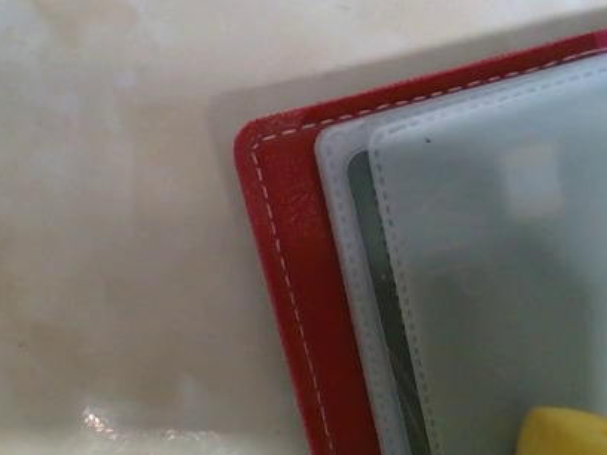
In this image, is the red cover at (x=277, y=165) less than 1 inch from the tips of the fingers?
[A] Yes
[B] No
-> B
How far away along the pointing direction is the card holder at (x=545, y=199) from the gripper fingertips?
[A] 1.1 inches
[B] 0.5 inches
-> B
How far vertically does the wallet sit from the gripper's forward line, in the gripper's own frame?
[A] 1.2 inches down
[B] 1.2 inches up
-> B
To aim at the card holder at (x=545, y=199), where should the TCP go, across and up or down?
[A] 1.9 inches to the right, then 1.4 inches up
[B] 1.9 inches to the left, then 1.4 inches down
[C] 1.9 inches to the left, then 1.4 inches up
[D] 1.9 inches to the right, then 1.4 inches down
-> A
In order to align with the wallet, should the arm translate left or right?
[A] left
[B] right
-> B
